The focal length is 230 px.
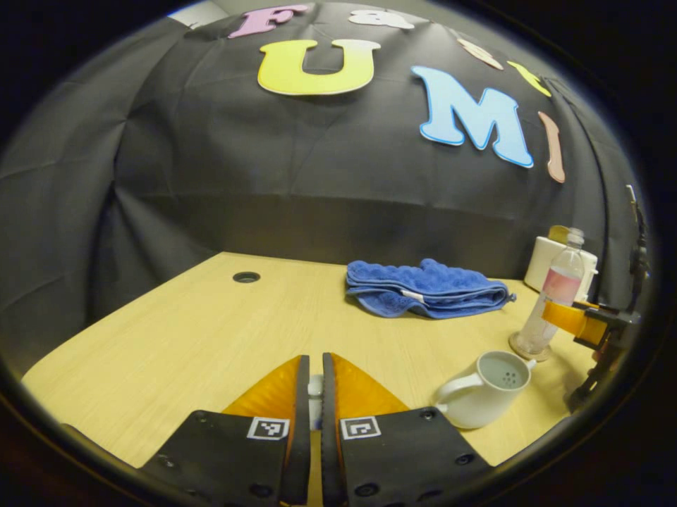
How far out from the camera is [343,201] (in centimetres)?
51.7

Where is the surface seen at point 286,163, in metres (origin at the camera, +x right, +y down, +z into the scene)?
(-0.118, -0.243, 0.487)

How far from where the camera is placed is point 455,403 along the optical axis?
0.140 metres

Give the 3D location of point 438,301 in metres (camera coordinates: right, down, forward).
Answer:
(0.181, 0.095, 0.370)

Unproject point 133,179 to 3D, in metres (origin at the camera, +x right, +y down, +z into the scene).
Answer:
(-0.562, -0.245, 0.403)

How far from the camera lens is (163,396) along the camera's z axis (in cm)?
12.2

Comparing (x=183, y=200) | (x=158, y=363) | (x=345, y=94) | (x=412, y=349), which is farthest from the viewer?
(x=183, y=200)

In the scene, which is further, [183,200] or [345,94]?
[183,200]

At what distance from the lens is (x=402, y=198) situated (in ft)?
1.679

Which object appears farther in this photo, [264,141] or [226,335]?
[264,141]

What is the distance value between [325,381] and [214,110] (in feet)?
2.158

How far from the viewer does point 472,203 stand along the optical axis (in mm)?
504

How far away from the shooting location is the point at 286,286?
438mm

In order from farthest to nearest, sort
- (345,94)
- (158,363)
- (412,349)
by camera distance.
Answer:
1. (345,94)
2. (412,349)
3. (158,363)

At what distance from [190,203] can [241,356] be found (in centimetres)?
49.1

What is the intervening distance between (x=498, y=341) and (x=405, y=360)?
0.600ft

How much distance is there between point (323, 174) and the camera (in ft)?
1.634

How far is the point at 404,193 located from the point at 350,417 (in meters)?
0.522

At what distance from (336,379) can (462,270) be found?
50.3 centimetres

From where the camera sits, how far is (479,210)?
50.7 centimetres

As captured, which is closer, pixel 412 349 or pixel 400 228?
pixel 412 349

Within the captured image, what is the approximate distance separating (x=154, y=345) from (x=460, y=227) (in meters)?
0.674

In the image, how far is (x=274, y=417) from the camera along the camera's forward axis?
6.8cm
